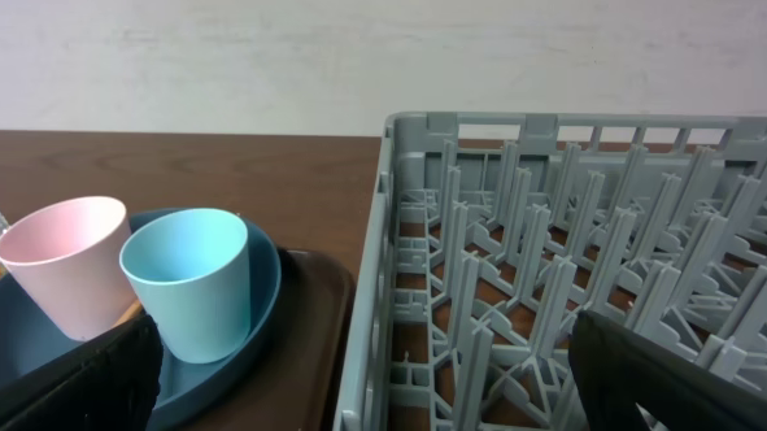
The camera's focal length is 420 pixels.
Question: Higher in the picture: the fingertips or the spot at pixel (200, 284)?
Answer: the spot at pixel (200, 284)

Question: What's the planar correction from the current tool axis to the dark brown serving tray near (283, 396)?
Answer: 4.6 centimeters to the left, 15.3 centimeters down

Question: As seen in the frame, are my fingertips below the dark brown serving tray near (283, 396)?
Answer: no

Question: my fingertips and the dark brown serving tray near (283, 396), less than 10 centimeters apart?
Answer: no

